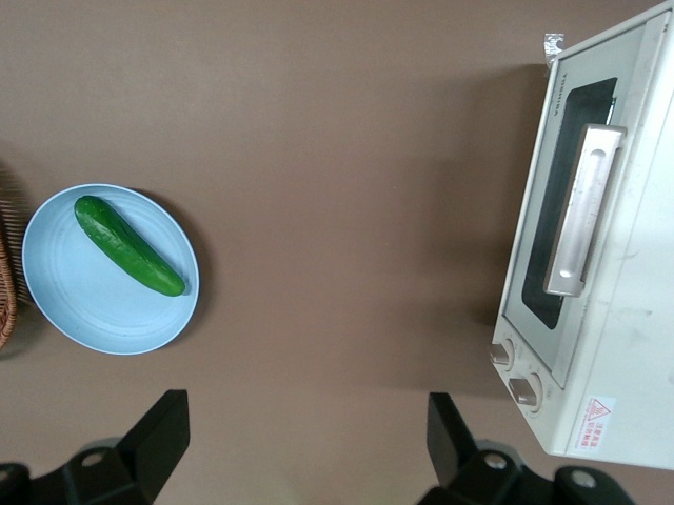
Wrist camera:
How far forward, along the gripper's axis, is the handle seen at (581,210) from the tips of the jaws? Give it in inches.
Around 6.5 in.
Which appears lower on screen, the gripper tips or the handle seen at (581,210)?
The gripper tips.
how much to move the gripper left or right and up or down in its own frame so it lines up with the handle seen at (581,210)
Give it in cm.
Right 19.3 cm and up 6.5 cm.
